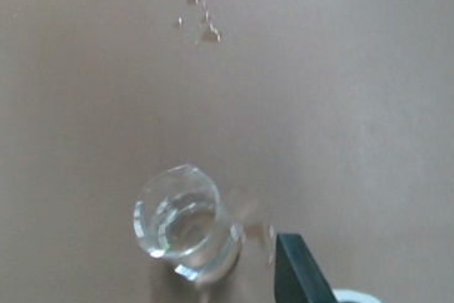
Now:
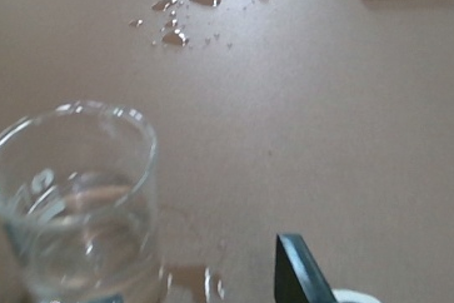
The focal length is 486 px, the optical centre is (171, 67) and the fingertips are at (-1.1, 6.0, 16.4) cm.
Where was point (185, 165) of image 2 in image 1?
[237, 154]
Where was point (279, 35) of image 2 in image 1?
[290, 14]
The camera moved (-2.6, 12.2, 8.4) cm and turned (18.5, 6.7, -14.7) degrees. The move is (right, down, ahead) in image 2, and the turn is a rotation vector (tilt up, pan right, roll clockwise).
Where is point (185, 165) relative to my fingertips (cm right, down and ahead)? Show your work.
In image 1: (237, 154)
Lens distortion: small
Corrected for the turn = (237, 154) rotated by (-18.5, -6.7, 14.7) degrees = (136, 338)
Shift in y = 338 - 165 = 173 px
Pixels from centre = 338 - 67 = 271 px
Depth = (focal length · move down - pixels from centre · move ahead) / shift = (486 · 12.2 - 271 · 8.4) / 173 = (5929.2 - 2276.4) / 173 = 3652.8 / 173 = 21.1 cm
Right of the camera = (x - centre x) · depth / focal length = (185 - 171) · 21.1 / 486 = 0.6 cm
Down from the camera = (y - centre y) · depth / focal length = (165 - 67) · 21.1 / 486 = 4.3 cm
Offset = (right, down, depth) - fingertips = (0.6, 4.3, 21.1) - (-1.1, 6.0, 16.4) = (1.7, -1.7, 4.7) cm
Between the fingers? no
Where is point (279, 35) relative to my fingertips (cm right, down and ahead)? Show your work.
In image 1: (290, 14)
Lens distortion: small
Corrected for the turn = (290, 14) rotated by (-18.5, -6.7, 14.7) degrees = (223, 196)
Shift in y = 196 - 35 = 161 px
Pixels from centre = 196 - 67 = 129 px
Depth = (focal length · move down - pixels from centre · move ahead) / shift = (486 · 12.2 - 129 · 8.4) / 161 = (5929.2 - 1083.6) / 161 = 4845.6 / 161 = 30.1 cm
Right of the camera = (x - centre x) · depth / focal length = (279 - 171) · 30.1 / 486 = 6.7 cm
Down from the camera = (y - centre y) · depth / focal length = (35 - 67) · 30.1 / 486 = -2.0 cm
Offset = (right, down, depth) - fingertips = (6.7, -2.0, 30.1) - (-1.1, 6.0, 16.4) = (7.8, -8.0, 13.7) cm
Between the fingers? no
